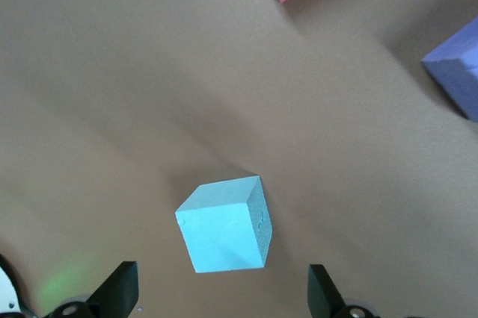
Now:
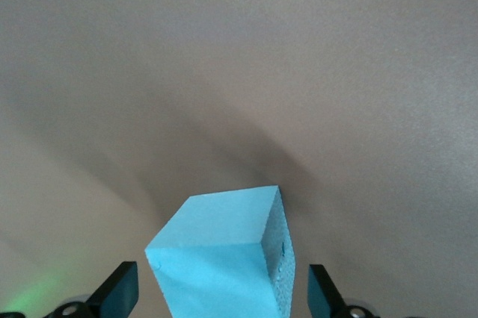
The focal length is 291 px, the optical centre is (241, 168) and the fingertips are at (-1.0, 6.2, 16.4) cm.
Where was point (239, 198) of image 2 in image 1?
[233, 183]
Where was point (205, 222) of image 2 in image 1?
[211, 198]
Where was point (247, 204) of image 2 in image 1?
[238, 186]
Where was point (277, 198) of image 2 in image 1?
[257, 182]
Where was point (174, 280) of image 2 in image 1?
[193, 232]
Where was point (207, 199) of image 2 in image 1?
[212, 185]
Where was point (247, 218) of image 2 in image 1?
[238, 194]
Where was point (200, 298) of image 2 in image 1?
[210, 243]
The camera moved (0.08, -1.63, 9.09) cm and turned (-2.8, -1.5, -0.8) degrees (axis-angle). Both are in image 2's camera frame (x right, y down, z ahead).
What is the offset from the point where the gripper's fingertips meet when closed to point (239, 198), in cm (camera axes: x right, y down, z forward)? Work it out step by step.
Same point in image 1: (233, 183)
Lens distortion: small
Corrected for the turn = (233, 183) rotated by (2.8, 1.5, 0.8) degrees = (241, 169)
Disparity in y = 169 - 198 = -29 px
Pixels from centre = 169 - 168 = 1 px
Depth = (focal length · move down - pixels from centre · move ahead) / disparity = (291 · (-1.63) - 1 · 9.09) / (-29) = (-474.33 - 9.09) / (-29) = -483.42 / (-29) = 16.7 cm
Right of the camera = (x - centre x) · depth / focal length = (239 - 241) · 16.7 / 291 = -0.1 cm
Down from the camera = (y - centre y) · depth / focal length = (198 - 168) · 16.7 / 291 = 1.7 cm
From the fingertips = (right, down, depth) - fingertips = (-0.1, 1.7, 16.7) - (-1.0, 6.2, 16.4) = (0.9, -4.5, 0.3) cm
If I closed now, would that point be between the fingertips? no
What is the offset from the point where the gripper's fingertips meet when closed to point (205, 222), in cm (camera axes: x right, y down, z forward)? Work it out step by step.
Same point in image 1: (211, 198)
Lens distortion: small
Corrected for the turn = (211, 198) rotated by (2.8, 1.5, 0.8) degrees = (218, 183)
Disparity in y = 183 - 222 = -39 px
Pixels from centre = 183 - 168 = 15 px
Depth = (focal length · move down - pixels from centre · move ahead) / disparity = (291 · (-1.63) - 15 · 9.09) / (-39) = (-474.33 - 136.35) / (-39) = -610.68 / (-39) = 15.7 cm
Right of the camera = (x - centre x) · depth / focal length = (205 - 241) · 15.7 / 291 = -1.9 cm
Down from the camera = (y - centre y) · depth / focal length = (222 - 168) · 15.7 / 291 = 2.9 cm
From the fingertips = (right, down, depth) - fingertips = (-1.9, 2.9, 15.7) - (-1.0, 6.2, 16.4) = (-0.9, -3.3, -0.7) cm
If I closed now, would that point be between the fingertips? no
